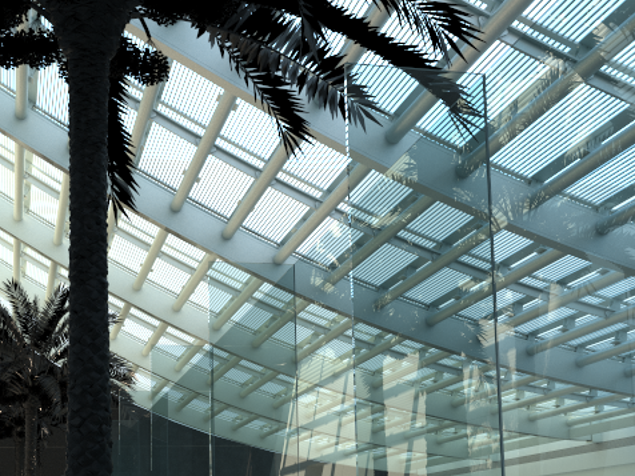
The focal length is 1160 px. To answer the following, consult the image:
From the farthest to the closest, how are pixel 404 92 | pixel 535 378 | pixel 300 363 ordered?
1. pixel 300 363
2. pixel 404 92
3. pixel 535 378

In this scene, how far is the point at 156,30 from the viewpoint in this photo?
1357 centimetres

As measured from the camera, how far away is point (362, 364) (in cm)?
379

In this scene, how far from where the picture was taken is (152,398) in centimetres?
924

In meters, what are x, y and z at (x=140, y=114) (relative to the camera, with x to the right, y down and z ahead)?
(-2.46, -1.70, 16.46)

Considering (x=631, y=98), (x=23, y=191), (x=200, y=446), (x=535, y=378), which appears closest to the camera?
(x=631, y=98)

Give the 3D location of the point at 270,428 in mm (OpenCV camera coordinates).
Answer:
(-270, 1086, 6538)

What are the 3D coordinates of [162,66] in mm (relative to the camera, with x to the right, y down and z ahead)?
(-1047, -1143, 8007)

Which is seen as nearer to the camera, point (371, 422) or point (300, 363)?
point (371, 422)

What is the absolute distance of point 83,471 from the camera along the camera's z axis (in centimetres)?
667

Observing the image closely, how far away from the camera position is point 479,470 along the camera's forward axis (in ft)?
12.5

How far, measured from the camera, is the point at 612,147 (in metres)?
3.25

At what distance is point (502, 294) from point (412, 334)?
1.09 feet

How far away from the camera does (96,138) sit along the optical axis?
7275 mm

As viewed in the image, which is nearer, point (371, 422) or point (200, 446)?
point (371, 422)

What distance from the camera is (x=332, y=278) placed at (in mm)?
5988

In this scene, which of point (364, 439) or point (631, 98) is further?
point (364, 439)

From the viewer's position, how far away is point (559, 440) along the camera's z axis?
3.44 m

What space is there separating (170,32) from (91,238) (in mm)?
6913

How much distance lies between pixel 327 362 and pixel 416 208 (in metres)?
2.19

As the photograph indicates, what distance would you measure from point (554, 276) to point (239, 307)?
3.35 metres

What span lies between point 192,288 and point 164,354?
13.8 meters

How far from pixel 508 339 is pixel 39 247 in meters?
21.9
